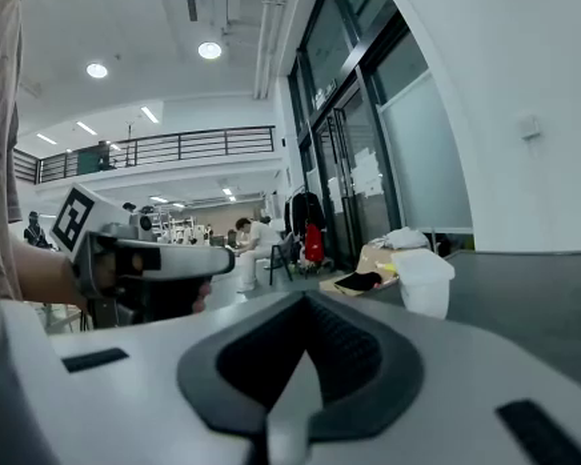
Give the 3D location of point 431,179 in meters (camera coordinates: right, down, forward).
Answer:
(1.123, -0.386, 1.338)

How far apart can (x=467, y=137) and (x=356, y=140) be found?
5.606 ft

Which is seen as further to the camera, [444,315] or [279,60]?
[279,60]

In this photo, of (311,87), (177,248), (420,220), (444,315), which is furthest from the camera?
(311,87)

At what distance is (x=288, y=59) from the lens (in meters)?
3.648

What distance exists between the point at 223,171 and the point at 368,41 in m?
4.437

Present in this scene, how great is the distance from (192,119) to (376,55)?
5.105 m

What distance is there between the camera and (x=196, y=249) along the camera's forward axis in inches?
6.73

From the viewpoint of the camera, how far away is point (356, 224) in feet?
8.747

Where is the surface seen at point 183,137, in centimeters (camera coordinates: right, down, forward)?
(-297.5, -244.6, 470.3)

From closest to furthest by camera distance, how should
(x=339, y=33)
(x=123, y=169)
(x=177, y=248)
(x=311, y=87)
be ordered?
(x=177, y=248), (x=339, y=33), (x=311, y=87), (x=123, y=169)

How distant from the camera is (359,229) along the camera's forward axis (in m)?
2.663

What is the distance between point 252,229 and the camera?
3.350 metres

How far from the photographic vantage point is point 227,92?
465.2cm

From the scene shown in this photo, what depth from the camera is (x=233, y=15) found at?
8.779ft

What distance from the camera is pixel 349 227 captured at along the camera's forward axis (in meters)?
2.750

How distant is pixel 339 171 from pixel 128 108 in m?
6.164

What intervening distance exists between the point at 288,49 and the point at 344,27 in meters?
2.389

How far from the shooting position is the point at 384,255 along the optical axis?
141.2 cm

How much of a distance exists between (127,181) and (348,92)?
5601mm

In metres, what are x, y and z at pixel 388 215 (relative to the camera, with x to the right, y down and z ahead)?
(1.001, -0.152, 1.910)

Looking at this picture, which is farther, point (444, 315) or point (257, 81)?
point (257, 81)

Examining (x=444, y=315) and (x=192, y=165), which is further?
(x=192, y=165)
